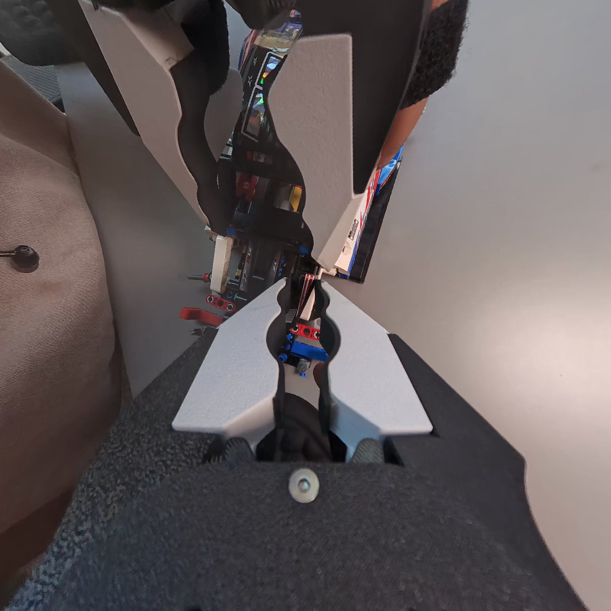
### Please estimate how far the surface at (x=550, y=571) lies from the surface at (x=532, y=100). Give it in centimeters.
about 26.3 centimeters

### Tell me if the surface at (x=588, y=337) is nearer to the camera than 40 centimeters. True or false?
true

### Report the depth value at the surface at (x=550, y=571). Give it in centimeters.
about 4.3 centimeters

